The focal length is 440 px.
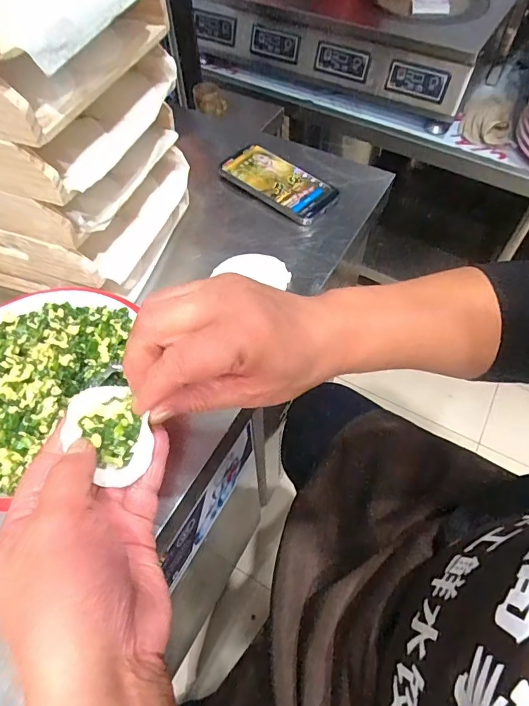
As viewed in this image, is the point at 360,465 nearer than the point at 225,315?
No

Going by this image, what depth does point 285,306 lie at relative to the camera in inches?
10.51

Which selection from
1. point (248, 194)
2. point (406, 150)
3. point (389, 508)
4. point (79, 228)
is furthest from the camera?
point (406, 150)

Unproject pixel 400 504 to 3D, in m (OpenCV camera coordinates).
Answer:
(0.162, 0.181, 0.527)

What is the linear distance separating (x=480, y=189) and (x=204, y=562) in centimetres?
108.2

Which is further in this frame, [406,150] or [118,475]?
[406,150]

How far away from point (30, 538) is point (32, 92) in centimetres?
30.0

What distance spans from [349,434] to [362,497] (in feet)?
0.288

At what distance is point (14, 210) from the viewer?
1.264ft

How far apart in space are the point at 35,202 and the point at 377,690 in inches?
18.57

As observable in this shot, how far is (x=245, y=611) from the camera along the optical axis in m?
1.008

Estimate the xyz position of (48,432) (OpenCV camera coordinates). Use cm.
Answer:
(-15.8, 5.8, 32.2)

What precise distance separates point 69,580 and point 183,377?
108 millimetres

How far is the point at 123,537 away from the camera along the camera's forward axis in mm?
255

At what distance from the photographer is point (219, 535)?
1069 millimetres

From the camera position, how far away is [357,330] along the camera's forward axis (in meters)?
0.300

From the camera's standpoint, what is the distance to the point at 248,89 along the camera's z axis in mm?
1173

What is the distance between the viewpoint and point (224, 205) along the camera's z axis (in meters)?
0.596

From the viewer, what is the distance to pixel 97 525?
214 millimetres

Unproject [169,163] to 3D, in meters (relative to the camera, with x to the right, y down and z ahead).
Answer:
(-0.112, -0.225, 0.525)

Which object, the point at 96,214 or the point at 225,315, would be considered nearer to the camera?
the point at 225,315

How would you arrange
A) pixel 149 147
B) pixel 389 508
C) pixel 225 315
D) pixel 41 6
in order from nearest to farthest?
1. pixel 225 315
2. pixel 41 6
3. pixel 149 147
4. pixel 389 508

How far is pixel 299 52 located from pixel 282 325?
105.0 centimetres
